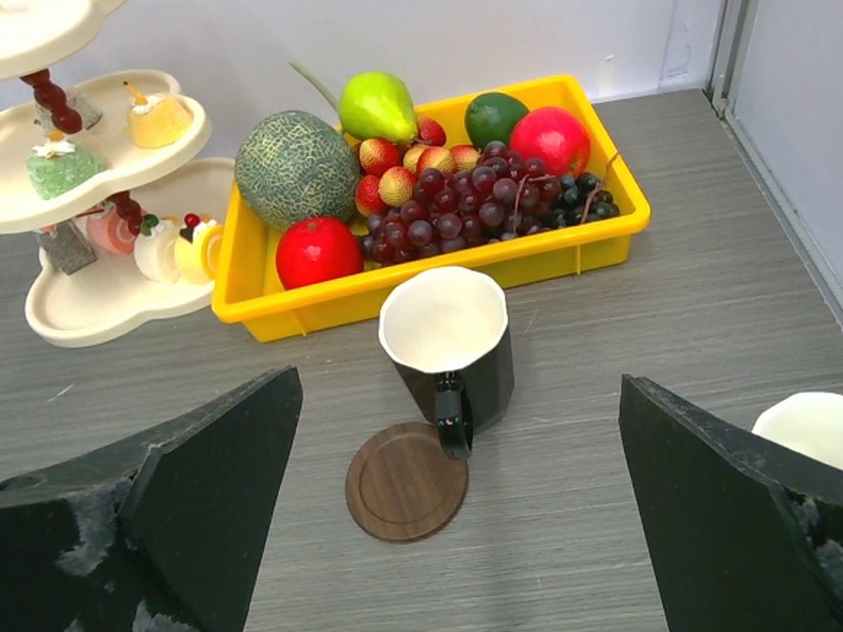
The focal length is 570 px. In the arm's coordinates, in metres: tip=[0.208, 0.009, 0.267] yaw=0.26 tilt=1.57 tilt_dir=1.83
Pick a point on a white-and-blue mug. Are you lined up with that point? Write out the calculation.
White-and-blue mug: pixel (842, 435)
Going straight down, the gripper lands at: (535, 614)
Offset right in the image ≈ 0.168 m
Offset up in the image ≈ 0.057 m
Image right, in the arm's axes = (cos(yaw), sin(yaw)) = (cos(0.26), sin(0.26)) = (0.966, 0.257)
Image up, in the arm's axes = (-sin(yaw), cos(yaw)) = (-0.257, 0.966)
Move = offset right * image right + offset up * image up = 0.168 * (0.966, 0.257) + 0.057 * (-0.257, 0.966) = (0.148, 0.098) m
New position = tip + move = (0.208, 0.009) + (0.148, 0.098) = (0.356, 0.107) m
Length of the move = sqrt(0.148^2 + 0.098^2) = 0.178 m
Lined up (within 0.02 m)? 0.178 >= 0.02, so no
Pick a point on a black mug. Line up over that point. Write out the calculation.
Black mug: pixel (447, 341)
Going straight down, the gripper lands at: (535, 614)
Offset right in the image ≈ -0.040 m
Offset up in the image ≈ 0.148 m
Image right, in the arm's axes = (cos(yaw), sin(yaw)) = (cos(0.26), sin(0.26)) = (0.966, 0.257)
Image up, in the arm's axes = (-sin(yaw), cos(yaw)) = (-0.257, 0.966)
Move = offset right * image right + offset up * image up = -0.040 * (0.966, 0.257) + 0.148 * (-0.257, 0.966) = (-0.077, 0.133) m
New position = tip + move = (0.208, 0.009) + (-0.077, 0.133) = (0.131, 0.142) m
Length of the move = sqrt((-0.077)^2 + 0.133^2) = 0.154 m
Lined up to begin with (within 0.02 m)? 0.154 >= 0.02, so no
